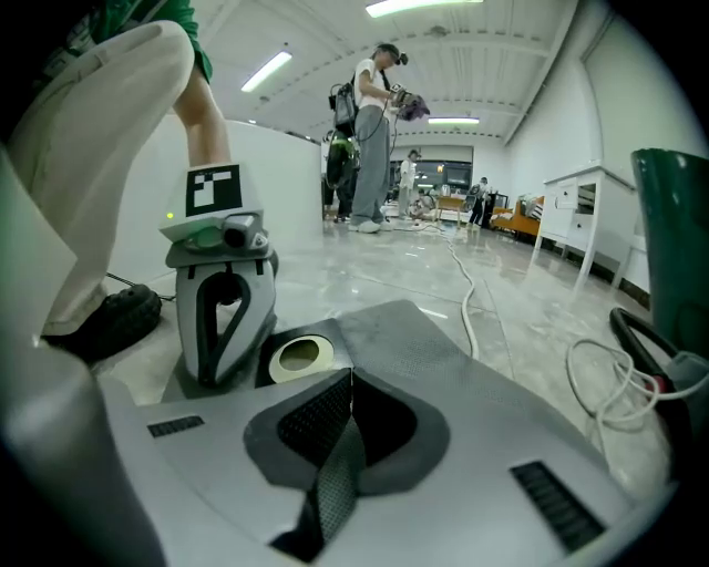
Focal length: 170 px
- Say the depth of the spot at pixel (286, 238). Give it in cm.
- About 85.1 cm
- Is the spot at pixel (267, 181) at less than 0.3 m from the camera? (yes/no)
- No
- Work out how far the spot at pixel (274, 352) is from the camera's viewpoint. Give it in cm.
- About 15.8 cm
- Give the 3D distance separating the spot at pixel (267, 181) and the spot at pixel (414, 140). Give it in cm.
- About 588.0 cm
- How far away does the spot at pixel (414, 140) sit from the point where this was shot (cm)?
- About 412.8 cm
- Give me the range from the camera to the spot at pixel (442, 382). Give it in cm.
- About 13.3 cm
